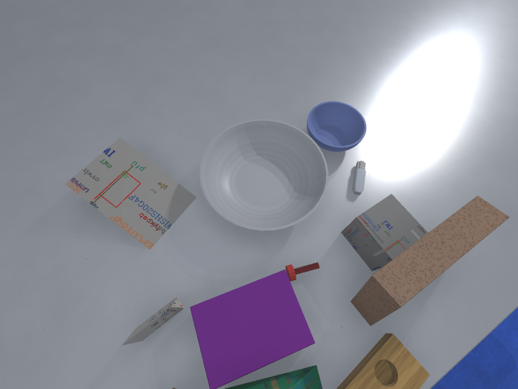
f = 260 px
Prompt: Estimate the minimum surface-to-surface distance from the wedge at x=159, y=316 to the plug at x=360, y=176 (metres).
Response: Roughly 0.272m

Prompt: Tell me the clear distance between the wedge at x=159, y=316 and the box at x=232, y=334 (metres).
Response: Roughly 0.015m

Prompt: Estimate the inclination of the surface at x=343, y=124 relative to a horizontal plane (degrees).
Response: Roughly 39°

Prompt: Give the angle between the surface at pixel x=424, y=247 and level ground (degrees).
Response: Roughly 12°

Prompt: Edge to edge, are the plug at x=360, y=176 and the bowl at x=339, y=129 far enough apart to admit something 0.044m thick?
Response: Nope

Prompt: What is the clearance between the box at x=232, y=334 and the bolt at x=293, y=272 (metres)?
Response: Roughly 0.005m

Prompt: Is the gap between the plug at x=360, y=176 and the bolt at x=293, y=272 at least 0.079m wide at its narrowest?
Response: Yep

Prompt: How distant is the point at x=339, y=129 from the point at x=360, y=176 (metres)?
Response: Roughly 0.094m

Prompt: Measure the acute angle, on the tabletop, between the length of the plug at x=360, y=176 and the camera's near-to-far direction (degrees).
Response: Roughly 13°

